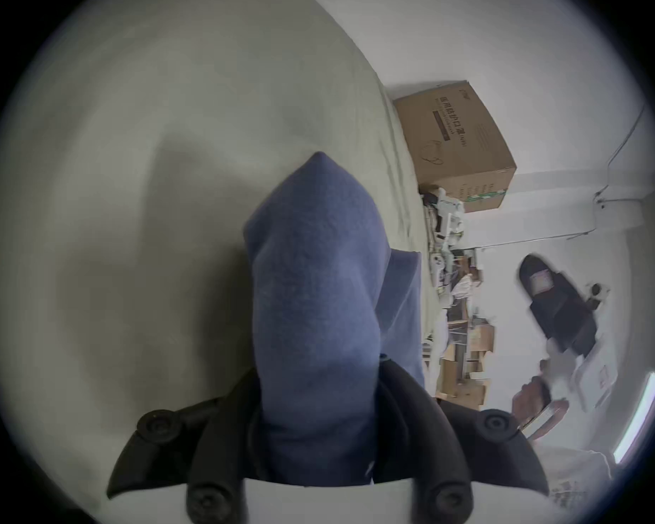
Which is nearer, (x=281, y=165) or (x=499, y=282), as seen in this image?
(x=281, y=165)

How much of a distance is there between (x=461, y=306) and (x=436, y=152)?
2328 mm

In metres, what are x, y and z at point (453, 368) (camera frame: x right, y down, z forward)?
(0.892, 0.749, 1.109)

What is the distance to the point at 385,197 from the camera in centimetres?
30.4

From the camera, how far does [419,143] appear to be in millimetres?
810

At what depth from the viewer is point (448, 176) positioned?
0.733 m

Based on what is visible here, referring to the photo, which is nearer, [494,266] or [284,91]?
[284,91]

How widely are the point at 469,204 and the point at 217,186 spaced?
1.285m

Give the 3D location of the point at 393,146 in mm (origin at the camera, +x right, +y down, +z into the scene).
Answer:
(174, -309, 461)

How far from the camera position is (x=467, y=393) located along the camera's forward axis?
2076 millimetres

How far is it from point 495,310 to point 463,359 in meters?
0.896

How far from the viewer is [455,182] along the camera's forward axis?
755 mm

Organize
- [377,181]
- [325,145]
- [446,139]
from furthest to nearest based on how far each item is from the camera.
1. [446,139]
2. [377,181]
3. [325,145]

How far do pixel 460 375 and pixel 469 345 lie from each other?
0.640 metres

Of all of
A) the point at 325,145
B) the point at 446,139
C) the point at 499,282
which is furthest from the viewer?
the point at 499,282

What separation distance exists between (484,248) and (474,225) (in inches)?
15.19

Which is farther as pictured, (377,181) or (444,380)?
(444,380)

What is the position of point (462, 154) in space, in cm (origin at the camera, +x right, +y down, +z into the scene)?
(60.5, -49.0, 69.4)

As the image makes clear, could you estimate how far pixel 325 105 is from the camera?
18.4 centimetres

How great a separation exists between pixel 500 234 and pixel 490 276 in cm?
67.8

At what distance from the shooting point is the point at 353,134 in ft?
0.775

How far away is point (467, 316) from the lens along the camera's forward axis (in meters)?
2.264

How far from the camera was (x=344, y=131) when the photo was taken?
0.692 feet
